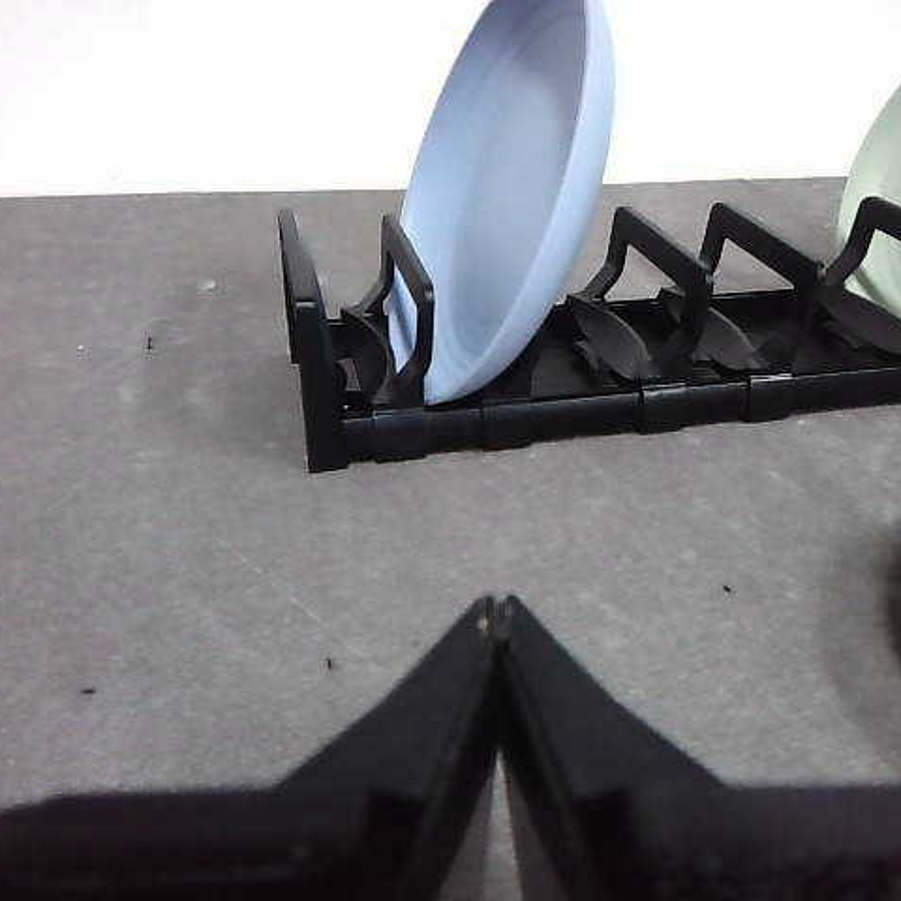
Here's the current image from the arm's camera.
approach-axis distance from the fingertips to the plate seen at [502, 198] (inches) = 12.4
